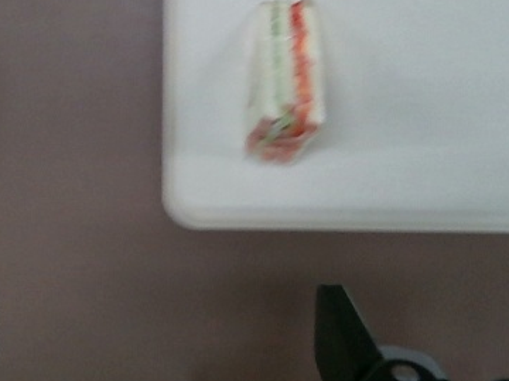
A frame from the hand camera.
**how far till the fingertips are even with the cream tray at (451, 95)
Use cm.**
about 35.1 cm

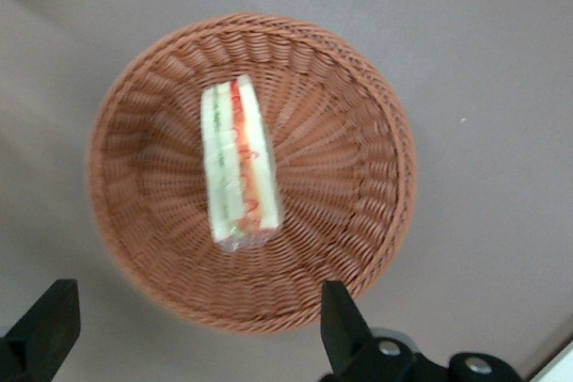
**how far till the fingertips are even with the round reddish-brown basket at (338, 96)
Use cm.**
about 23.9 cm

